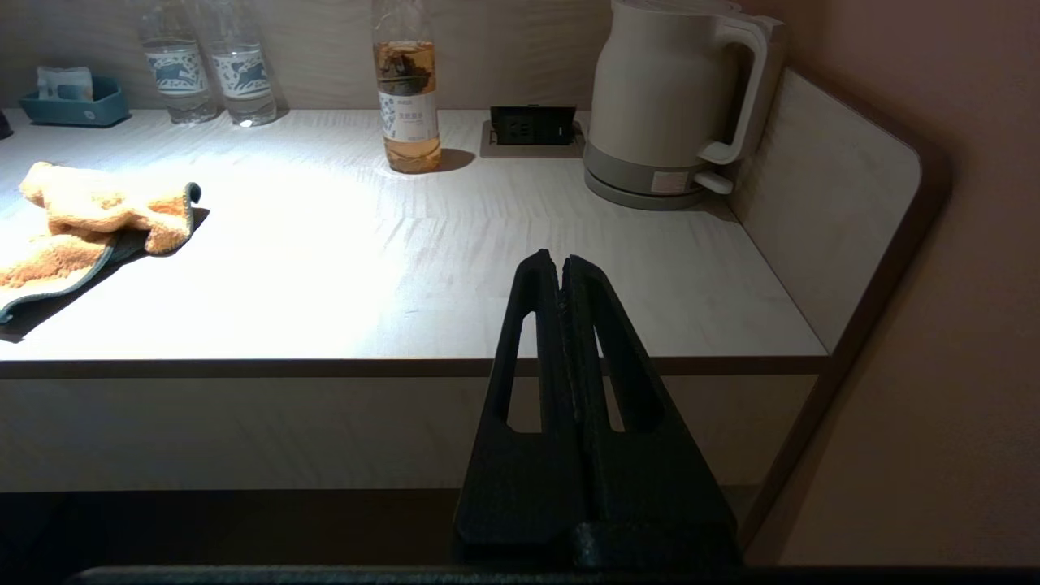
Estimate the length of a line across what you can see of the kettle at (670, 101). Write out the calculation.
True size: about 16.8 cm
Edges: (594, 88), (764, 119)
Apparent size = sqrt((764 - 594)^2 + (119 - 88)^2) = 173 px
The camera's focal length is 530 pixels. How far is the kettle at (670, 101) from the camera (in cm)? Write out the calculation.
Distance = focal length * true size / apparent size = 530 * 16.8 / 173 = 51.5 cm
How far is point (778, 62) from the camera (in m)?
0.436
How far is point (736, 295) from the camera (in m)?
0.447
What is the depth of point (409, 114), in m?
0.574
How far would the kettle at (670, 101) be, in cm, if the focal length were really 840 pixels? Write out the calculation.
Distance = focal length * true size / apparent size = 840 * 16.8 / 173 = 81.6 cm
